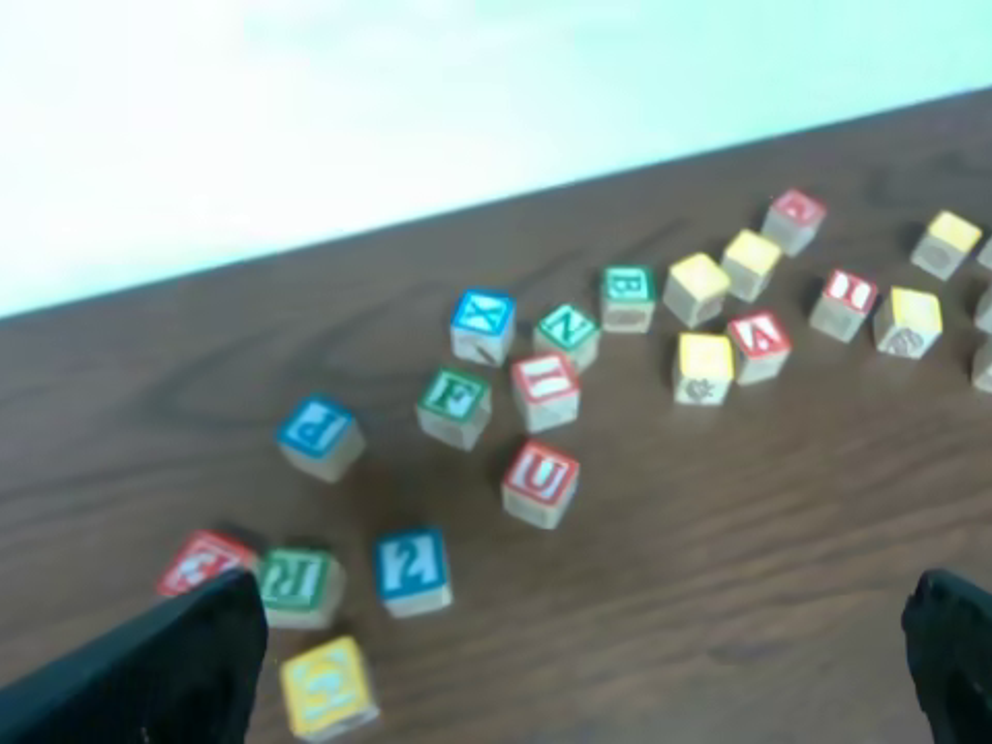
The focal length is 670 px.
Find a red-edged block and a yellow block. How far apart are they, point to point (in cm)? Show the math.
Red-edged block: pixel (852, 290), depth ≈ 43.0 cm
Yellow block: pixel (323, 683), depth ≈ 28.0 cm
Difference in the image plane ≈ 33.7 cm
Depth difference = 43.0 - 28.0 = 15.0 cm
Total distance = √(difference in the image plane² + depth difference²) = √(33.7² + 15.0²) = 36.9 cm
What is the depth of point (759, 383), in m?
0.421
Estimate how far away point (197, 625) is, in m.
0.082
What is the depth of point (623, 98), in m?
0.476
